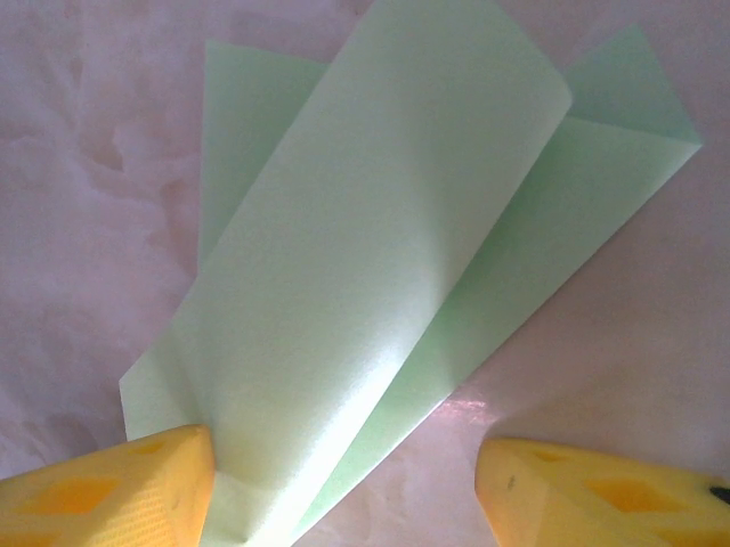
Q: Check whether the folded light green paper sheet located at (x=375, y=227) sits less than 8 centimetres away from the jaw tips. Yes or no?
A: yes
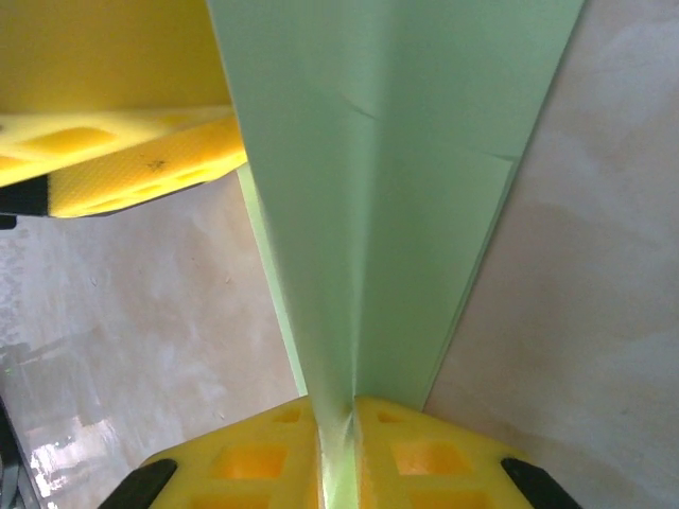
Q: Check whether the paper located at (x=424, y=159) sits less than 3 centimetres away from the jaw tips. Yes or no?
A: no
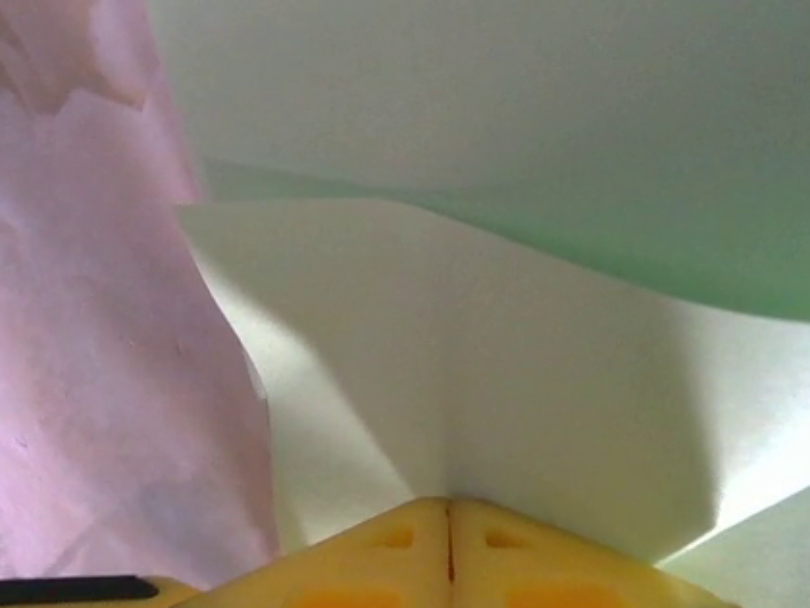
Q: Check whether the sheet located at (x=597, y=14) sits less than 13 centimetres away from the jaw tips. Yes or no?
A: yes
